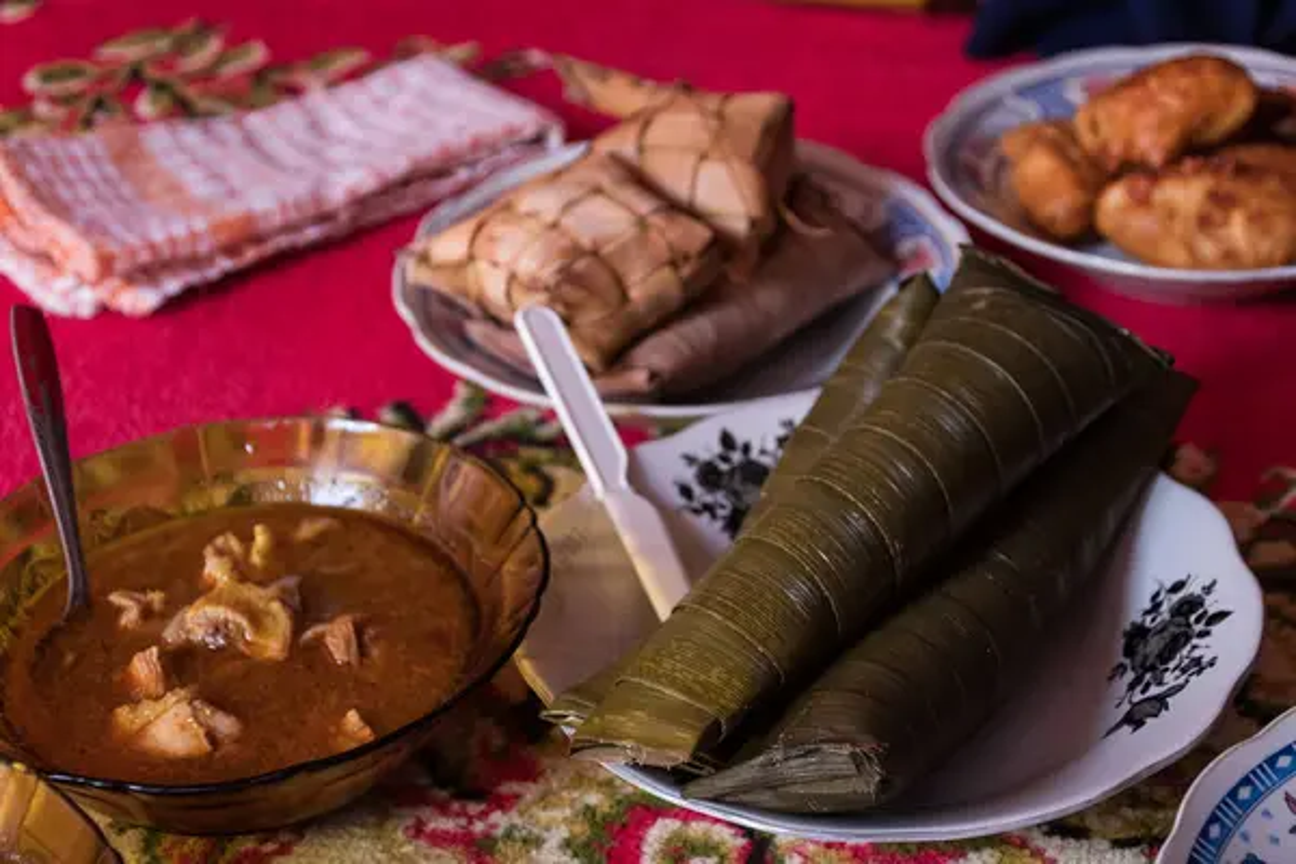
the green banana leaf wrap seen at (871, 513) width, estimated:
5.1 cm.
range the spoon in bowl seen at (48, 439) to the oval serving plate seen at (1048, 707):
33.7 cm.
